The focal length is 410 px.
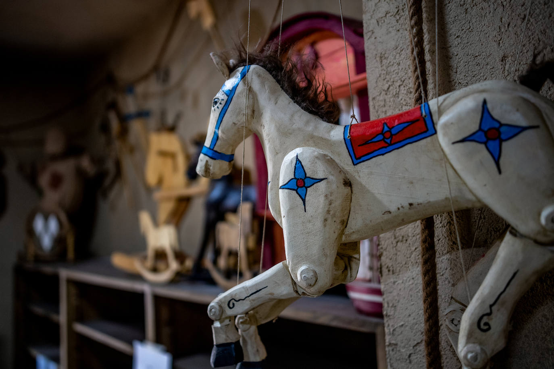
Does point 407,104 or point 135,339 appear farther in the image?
point 135,339

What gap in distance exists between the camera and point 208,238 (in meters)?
1.35

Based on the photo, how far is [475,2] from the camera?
592 millimetres

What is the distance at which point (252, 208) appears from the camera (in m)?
1.15

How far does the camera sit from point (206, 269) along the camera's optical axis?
1368 millimetres

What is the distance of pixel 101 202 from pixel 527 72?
2.43 m

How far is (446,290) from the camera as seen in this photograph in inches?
23.6

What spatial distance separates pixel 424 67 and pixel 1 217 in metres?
2.65

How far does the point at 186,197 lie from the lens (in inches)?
64.9

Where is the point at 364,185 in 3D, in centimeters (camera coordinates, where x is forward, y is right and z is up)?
(44, 9, 0)

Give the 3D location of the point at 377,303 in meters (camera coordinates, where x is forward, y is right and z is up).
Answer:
(0.76, 0.18, -0.22)

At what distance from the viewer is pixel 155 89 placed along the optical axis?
2004 millimetres

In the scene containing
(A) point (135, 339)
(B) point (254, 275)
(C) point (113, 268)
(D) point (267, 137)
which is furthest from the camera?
(C) point (113, 268)

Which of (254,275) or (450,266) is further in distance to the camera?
(254,275)

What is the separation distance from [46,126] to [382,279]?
2.61 metres

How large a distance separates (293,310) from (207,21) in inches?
43.7

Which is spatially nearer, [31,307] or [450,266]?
[450,266]

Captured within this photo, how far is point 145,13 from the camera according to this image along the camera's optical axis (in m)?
1.94

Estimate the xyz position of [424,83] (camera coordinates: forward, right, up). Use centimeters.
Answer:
(59, 21, 14)

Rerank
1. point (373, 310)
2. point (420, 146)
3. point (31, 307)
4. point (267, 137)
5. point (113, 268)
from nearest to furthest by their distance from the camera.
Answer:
point (420, 146) < point (267, 137) < point (373, 310) < point (113, 268) < point (31, 307)

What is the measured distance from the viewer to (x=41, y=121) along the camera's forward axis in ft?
8.59

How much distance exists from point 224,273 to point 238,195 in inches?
9.3

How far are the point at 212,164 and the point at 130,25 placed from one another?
6.03 feet
